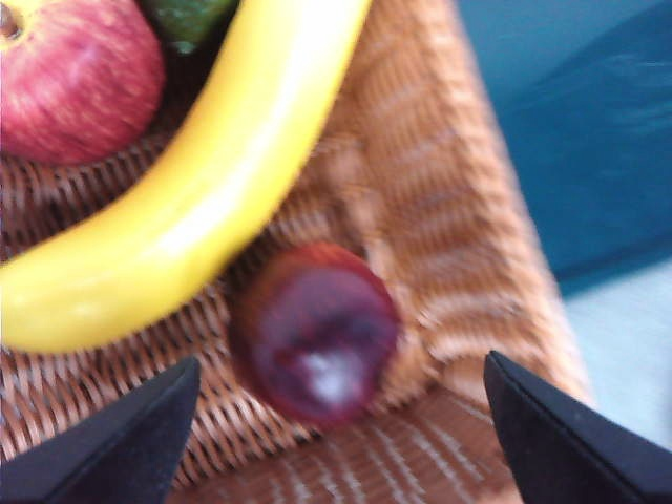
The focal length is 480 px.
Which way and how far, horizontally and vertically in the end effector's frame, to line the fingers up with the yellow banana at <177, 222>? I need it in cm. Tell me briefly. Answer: Move 5.6 cm left and 2.5 cm up.
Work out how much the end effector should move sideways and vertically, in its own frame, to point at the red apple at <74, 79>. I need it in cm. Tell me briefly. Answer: The gripper should go 8.0 cm left and 6.9 cm up.
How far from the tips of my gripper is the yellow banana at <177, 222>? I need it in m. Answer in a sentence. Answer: The yellow banana at <177, 222> is located 0.077 m from the end effector's fingertips.
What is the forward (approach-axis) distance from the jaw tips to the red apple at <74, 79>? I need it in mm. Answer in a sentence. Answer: Along where the gripper points, the separation between its tips and the red apple at <74, 79> is 44 mm.
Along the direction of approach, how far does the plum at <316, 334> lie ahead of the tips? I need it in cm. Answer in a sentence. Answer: The forward offset of the plum at <316, 334> from the gripper's fingertips along the tool axis is 2.3 cm.
